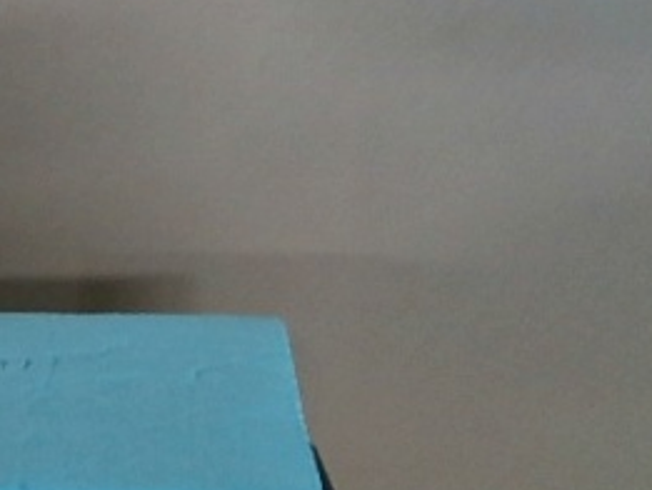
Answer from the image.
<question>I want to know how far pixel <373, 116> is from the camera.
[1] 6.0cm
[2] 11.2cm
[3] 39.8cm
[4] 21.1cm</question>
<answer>[4]</answer>
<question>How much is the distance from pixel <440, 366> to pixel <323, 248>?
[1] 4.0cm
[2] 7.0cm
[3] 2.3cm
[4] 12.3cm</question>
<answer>[1]</answer>
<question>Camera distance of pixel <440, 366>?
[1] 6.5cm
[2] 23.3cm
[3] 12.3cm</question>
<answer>[2]</answer>
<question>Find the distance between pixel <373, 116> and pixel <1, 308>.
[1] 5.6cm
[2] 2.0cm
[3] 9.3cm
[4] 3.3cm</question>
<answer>[3]</answer>
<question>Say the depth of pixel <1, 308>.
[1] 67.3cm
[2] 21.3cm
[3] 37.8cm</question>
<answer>[2]</answer>
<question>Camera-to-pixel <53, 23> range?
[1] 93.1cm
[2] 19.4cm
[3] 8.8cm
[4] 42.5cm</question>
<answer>[2]</answer>
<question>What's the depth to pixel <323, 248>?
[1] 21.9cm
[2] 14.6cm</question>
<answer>[1]</answer>
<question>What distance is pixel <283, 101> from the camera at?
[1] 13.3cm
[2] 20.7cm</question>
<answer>[2]</answer>
